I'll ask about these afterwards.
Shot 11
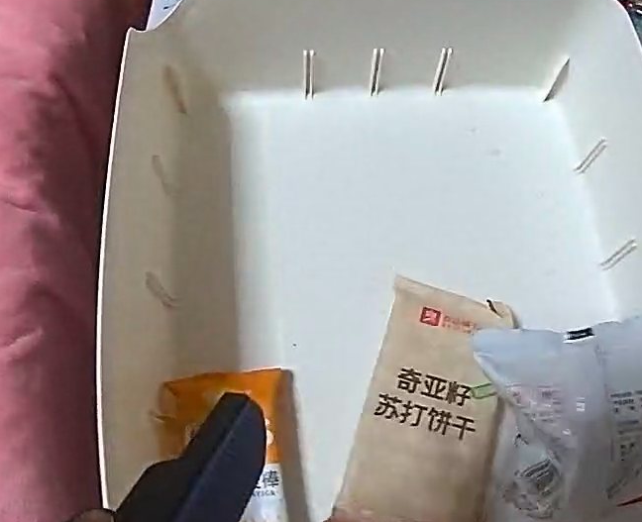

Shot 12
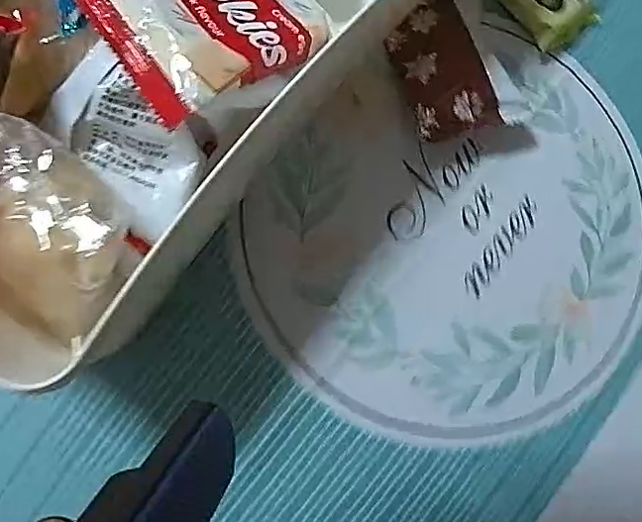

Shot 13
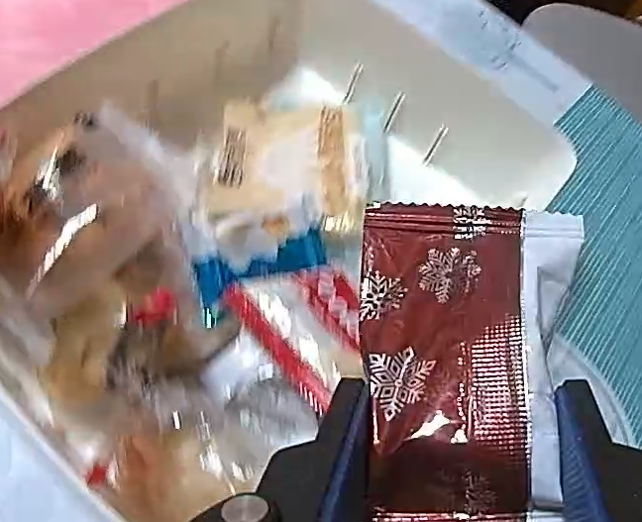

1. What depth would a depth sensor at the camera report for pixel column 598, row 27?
About 36 in.
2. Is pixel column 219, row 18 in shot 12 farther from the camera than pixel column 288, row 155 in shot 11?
No.
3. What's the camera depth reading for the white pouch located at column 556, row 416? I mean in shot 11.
About 8 in.
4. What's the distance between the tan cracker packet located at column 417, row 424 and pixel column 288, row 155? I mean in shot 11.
About 6 in.
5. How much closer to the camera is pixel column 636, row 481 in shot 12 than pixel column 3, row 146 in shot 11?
9 in.
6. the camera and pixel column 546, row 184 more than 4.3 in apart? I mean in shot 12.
Yes.
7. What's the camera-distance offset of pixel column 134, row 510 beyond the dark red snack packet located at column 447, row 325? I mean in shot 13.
About 3 in.
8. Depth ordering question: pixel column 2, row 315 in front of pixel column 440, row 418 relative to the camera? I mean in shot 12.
Yes.
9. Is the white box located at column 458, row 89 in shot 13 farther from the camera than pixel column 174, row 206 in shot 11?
Yes.
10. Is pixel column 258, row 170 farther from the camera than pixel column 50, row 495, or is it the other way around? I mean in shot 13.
Pixel column 258, row 170.
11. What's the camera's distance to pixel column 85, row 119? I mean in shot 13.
About 12 in.
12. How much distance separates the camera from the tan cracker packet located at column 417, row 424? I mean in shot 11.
About 10 in.
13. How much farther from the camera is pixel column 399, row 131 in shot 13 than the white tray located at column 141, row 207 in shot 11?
6 in.
